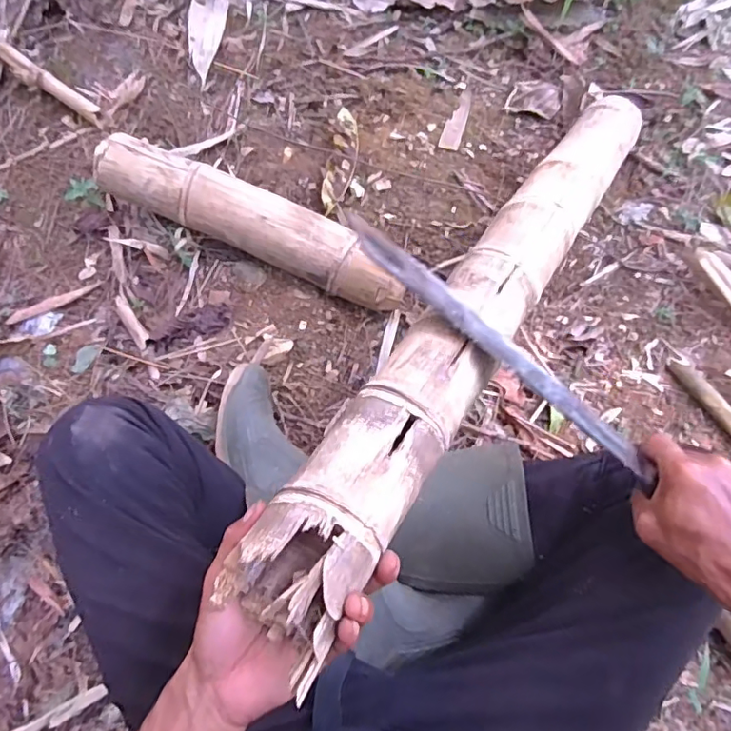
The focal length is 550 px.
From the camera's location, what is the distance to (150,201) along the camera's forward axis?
0.738m

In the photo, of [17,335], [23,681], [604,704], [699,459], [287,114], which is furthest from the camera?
[287,114]

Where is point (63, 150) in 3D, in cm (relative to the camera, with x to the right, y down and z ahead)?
(-47.5, -33.7, 85.9)

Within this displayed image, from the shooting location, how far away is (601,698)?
1.377 ft

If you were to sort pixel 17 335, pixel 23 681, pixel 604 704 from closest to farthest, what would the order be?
pixel 604 704
pixel 23 681
pixel 17 335

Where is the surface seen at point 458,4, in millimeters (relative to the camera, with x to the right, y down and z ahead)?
(154, -600, 908)

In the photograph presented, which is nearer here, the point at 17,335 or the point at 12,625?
the point at 12,625

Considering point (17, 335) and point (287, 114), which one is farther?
point (287, 114)

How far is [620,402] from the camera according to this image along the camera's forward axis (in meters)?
0.721

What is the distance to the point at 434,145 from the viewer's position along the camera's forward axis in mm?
800

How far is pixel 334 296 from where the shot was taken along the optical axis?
76.6 cm

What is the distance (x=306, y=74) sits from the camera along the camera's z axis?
87.3cm

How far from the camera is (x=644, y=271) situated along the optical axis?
78.6cm

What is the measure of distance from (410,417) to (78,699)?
542 millimetres

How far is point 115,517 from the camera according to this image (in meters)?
0.442

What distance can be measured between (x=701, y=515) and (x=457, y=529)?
22.2cm

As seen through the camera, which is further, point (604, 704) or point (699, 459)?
point (604, 704)

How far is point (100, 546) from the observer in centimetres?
44.0

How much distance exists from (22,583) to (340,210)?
0.634m

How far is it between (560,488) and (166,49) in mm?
911

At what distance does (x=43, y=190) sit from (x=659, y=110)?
3.181 ft

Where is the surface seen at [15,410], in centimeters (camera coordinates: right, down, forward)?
(-47.3, 6.1, 74.0)

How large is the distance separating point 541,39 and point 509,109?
0.506 feet
